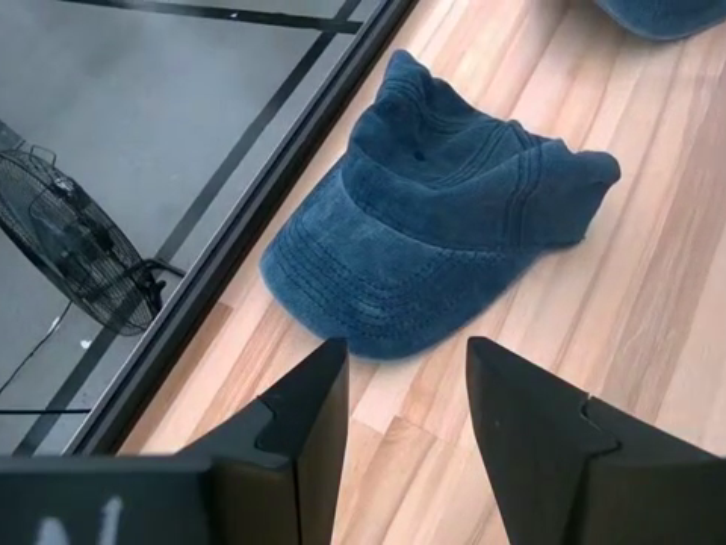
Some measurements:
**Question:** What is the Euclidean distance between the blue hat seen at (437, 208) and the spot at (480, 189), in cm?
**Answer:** around 2.5 centimetres

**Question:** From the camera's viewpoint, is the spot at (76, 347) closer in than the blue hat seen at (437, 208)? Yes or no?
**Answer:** no

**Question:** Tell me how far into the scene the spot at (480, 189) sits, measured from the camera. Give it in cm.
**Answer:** around 26.7 centimetres

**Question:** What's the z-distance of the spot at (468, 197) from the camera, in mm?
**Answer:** around 270 millimetres

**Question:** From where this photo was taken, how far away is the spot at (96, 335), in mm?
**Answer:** around 1534 millimetres

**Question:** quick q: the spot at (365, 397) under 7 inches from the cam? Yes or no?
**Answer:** no

